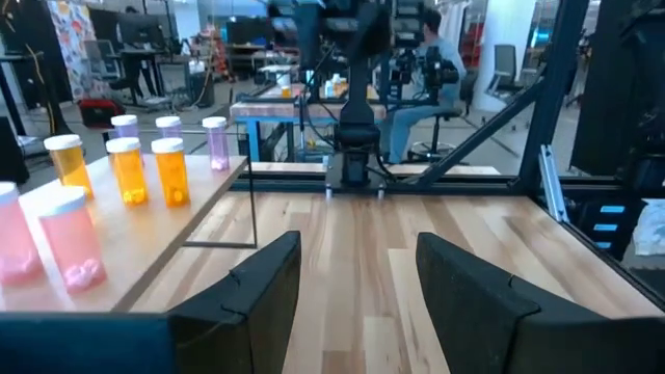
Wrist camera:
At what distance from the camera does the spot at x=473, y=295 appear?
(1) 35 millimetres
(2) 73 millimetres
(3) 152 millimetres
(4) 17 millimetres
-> (2)
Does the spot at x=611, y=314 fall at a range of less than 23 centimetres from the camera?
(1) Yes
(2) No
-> (2)
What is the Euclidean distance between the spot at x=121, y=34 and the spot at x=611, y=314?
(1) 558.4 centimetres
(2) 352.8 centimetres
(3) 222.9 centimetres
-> (1)
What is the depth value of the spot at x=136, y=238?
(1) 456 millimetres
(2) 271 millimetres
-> (2)
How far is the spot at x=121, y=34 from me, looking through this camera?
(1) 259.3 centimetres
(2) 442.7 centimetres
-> (2)
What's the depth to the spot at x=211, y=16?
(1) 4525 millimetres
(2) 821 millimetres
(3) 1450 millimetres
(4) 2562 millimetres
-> (1)
